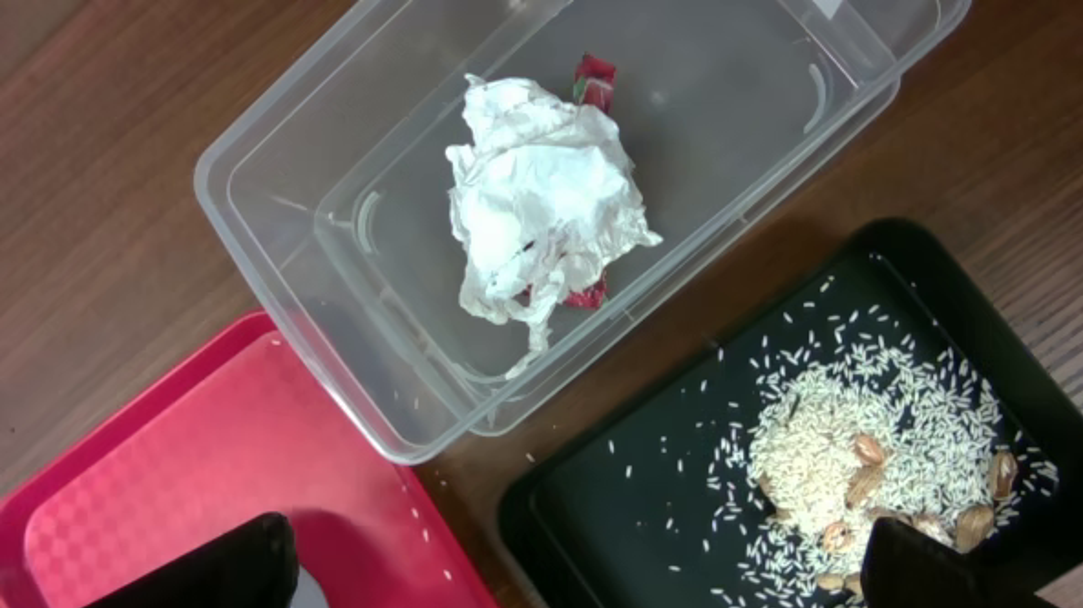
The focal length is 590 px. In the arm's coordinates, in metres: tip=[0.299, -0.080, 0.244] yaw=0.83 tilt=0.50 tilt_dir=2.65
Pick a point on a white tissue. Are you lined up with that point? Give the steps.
White tissue: at (545, 194)
Going straight down, the gripper lands at: (639, 409)
Gap right in the picture ~ -0.049 m
Gap up in the picture ~ 0.115 m
Picture right, in the arm's axes = (cos(yaw), sin(yaw)) = (cos(0.83), sin(0.83)) = (0.675, 0.738)
Picture up, in the arm's axes = (-sin(yaw), cos(yaw)) = (-0.738, 0.675)
Move = gap right * picture right + gap up * picture up = -0.049 * (0.675, 0.738) + 0.115 * (-0.738, 0.675) = (-0.118, 0.041) m
New position = tip + move = (0.299, -0.080) + (-0.118, 0.041) = (0.181, -0.039) m
Length of the move = sqrt((-0.118)**2 + 0.041**2) = 0.125 m
Lined up (within 0.02 m)? 0.125 >= 0.02, so no
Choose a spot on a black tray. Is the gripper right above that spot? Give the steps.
Black tray: at (594, 546)
Going straight down, the gripper lands at: (639, 409)
Gap right in the picture ~ -0.027 m
Gap up in the picture ~ -0.082 m
Picture right, in the arm's axes = (cos(yaw), sin(yaw)) = (cos(0.83), sin(0.83)) = (0.675, 0.738)
Picture up, in the arm's axes = (-sin(yaw), cos(yaw)) = (-0.738, 0.675)
Move = gap right * picture right + gap up * picture up = -0.027 * (0.675, 0.738) + (-0.082) * (-0.738, 0.675) = (0.042, -0.075) m
New position = tip + move = (0.299, -0.080) + (0.042, -0.075) = (0.341, -0.155) m
Length of the move = sqrt(0.042**2 + (-0.075)**2) = 0.086 m
Lined up (within 0.02 m)? 0.086 >= 0.02, so no
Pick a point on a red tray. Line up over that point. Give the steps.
Red tray: at (232, 444)
Going straight down, the gripper lands at: (639, 409)
Gap right in the picture ~ -0.266 m
Gap up in the picture ~ -0.029 m
Picture right, in the arm's axes = (cos(yaw), sin(yaw)) = (cos(0.83), sin(0.83)) = (0.675, 0.738)
Picture up, in the arm's axes = (-sin(yaw), cos(yaw)) = (-0.738, 0.675)
Move = gap right * picture right + gap up * picture up = -0.266 * (0.675, 0.738) + (-0.029) * (-0.738, 0.675) = (-0.158, -0.216) m
New position = tip + move = (0.299, -0.080) + (-0.158, -0.216) = (0.141, -0.296) m
Length of the move = sqrt((-0.158)**2 + (-0.216)**2) = 0.268 m
Lined up already (within 0.02 m)? 0.268 >= 0.02, so no
